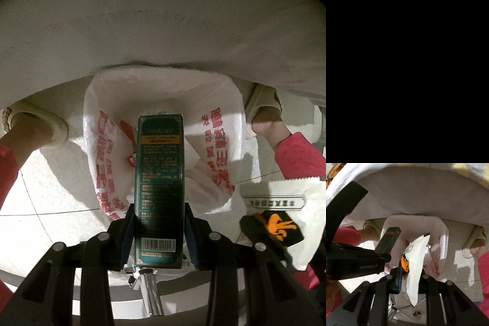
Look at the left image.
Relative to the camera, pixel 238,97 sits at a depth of 0.197 m.
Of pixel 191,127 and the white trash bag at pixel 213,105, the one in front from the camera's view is the white trash bag at pixel 213,105.
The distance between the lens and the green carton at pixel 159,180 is 0.104 m.
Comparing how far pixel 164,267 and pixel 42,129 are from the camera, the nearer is pixel 164,267.
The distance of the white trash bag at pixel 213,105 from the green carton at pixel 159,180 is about 0.211 m.
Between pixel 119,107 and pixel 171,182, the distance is 0.210 m.
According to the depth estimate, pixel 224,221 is 0.568 m from the camera.
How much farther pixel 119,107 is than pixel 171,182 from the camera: 0.155 m.
